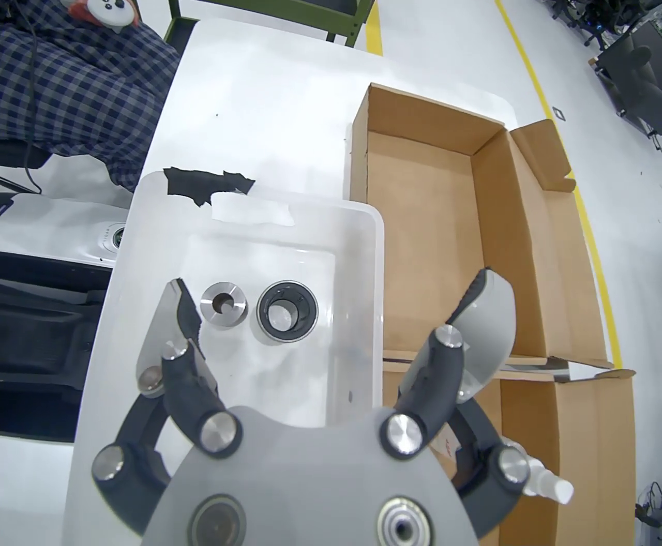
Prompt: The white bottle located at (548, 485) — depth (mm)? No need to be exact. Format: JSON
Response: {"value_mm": 148}

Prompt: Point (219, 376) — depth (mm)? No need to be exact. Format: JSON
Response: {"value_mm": 246}

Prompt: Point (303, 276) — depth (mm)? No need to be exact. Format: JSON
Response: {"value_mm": 289}

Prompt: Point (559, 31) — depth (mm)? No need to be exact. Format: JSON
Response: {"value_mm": 2361}

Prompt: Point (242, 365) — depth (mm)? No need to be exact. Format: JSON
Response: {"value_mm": 253}

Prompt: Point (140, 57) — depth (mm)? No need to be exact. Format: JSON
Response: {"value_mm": 405}

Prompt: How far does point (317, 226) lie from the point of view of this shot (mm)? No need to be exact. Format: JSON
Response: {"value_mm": 249}

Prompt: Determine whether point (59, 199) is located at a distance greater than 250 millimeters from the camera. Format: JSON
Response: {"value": true}

